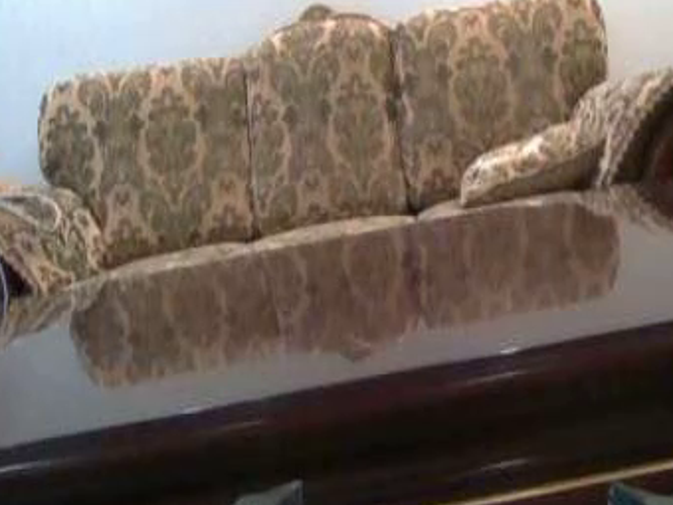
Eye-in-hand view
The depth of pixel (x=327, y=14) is 250.4 cm.
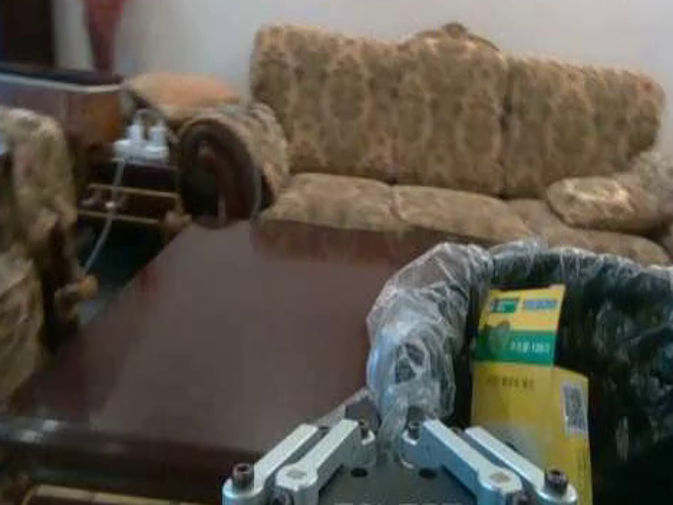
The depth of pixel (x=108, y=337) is 83.9 cm.
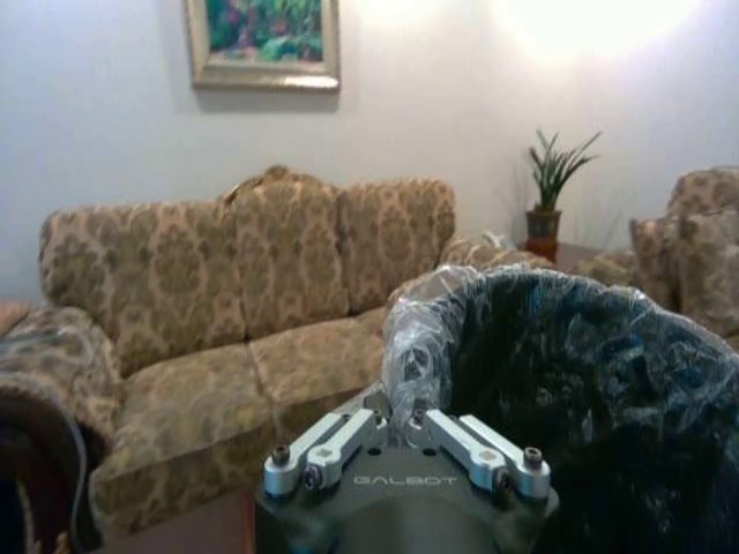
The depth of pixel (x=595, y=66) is 298.2 cm.
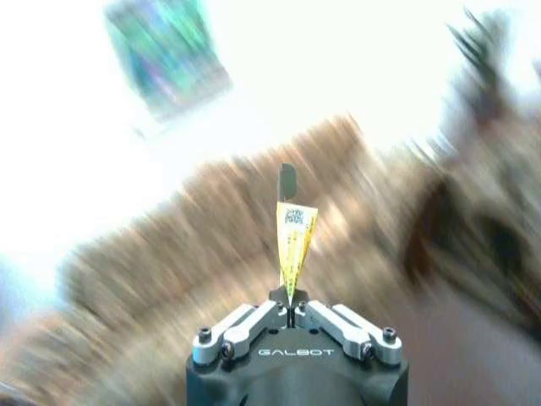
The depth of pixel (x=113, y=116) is 134.2 cm.
